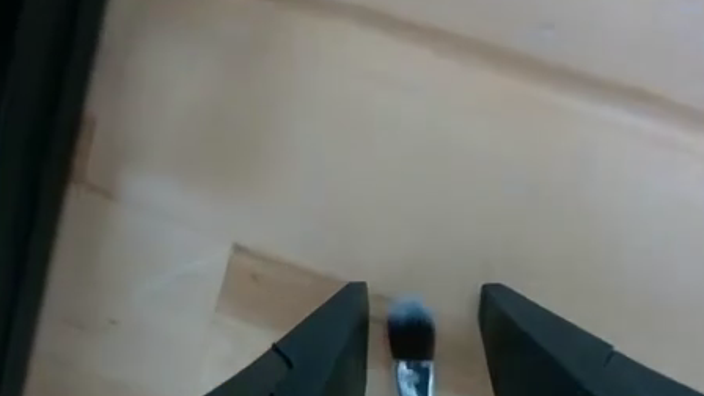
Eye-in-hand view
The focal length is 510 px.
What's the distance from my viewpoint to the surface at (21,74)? ~109 mm.
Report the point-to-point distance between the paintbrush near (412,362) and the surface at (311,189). ~44 mm.
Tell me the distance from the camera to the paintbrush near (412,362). ~109 mm.
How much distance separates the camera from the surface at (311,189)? ~113 mm.
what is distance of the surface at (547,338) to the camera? ~77 mm.
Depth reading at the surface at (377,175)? ~110 mm.
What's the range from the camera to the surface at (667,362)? ~99 mm.
